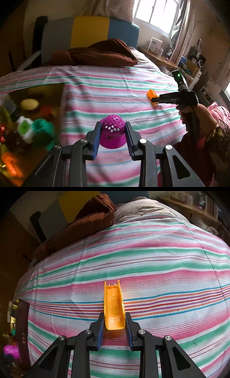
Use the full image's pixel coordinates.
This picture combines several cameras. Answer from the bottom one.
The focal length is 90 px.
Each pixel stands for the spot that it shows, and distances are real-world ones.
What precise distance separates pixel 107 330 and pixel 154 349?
0.082 meters

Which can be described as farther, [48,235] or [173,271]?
[48,235]

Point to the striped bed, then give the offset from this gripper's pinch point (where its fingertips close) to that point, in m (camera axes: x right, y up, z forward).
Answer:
[158, 265], offset (0.077, 0.083, 0.011)

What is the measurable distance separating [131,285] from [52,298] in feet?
0.625

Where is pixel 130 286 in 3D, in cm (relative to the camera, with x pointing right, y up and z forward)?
(2.5, 0.8, 14.1)

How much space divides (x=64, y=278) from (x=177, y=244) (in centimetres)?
28.8

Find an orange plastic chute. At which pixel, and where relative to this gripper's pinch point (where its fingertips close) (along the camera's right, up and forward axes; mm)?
(114, 306), offset (-2, 16, -9)

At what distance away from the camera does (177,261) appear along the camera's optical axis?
131 millimetres

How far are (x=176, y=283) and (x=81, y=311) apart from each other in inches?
6.78

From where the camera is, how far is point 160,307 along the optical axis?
114 mm

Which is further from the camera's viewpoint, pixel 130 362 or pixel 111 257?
pixel 111 257

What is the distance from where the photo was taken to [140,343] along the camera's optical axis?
6.6cm

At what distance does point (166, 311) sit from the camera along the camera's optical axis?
0.110 metres

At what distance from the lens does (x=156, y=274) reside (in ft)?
0.443

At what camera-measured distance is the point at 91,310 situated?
0.143 meters

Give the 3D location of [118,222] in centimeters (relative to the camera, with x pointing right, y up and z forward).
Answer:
(1.7, 31.4, 31.5)

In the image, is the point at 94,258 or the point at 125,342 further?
the point at 94,258

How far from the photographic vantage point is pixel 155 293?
0.408 feet

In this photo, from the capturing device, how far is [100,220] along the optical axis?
182 millimetres
